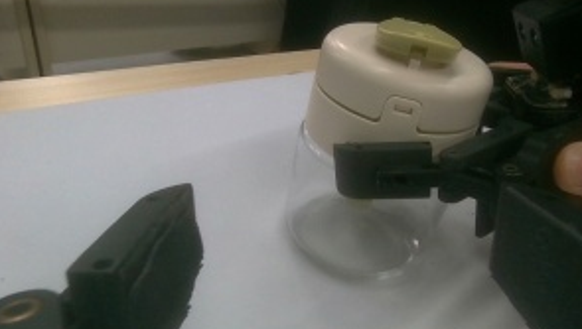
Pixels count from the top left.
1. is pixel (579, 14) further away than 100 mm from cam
yes
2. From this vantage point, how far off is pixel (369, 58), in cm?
about 17.1 cm
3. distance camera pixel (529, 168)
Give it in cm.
about 15.0 cm
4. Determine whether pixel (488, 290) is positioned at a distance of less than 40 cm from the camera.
yes
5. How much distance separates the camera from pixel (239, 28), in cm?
about 170.3 cm
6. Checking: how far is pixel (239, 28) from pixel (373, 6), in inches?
about 27.6 in
